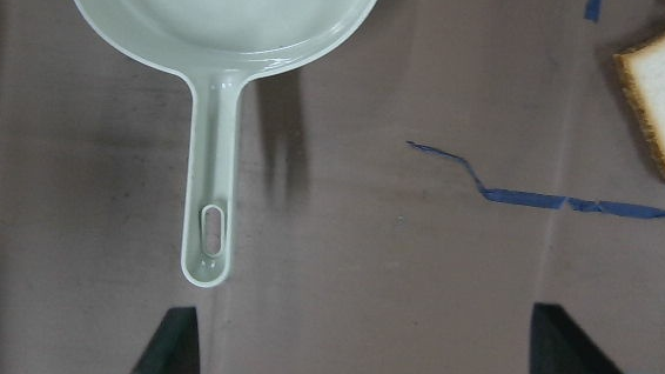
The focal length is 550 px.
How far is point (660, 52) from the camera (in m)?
0.375
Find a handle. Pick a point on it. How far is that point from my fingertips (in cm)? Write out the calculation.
Where the fingertips would meet: pixel (362, 318), depth ≈ 16.0 cm
Handle: pixel (210, 180), depth ≈ 34.1 cm
Forward = object depth − fingertip depth = 34.1 − 16.0 = 18.1 cm
Right of the fingertips ≈ -8.1 cm
Down from the fingertips ≈ -2.1 cm
Distance = √(forward² + right² + down²) = √(18.1² + (-8.1)² + (-2.1)²) = 19.9 cm
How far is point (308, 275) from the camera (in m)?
0.427
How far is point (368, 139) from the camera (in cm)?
41.0
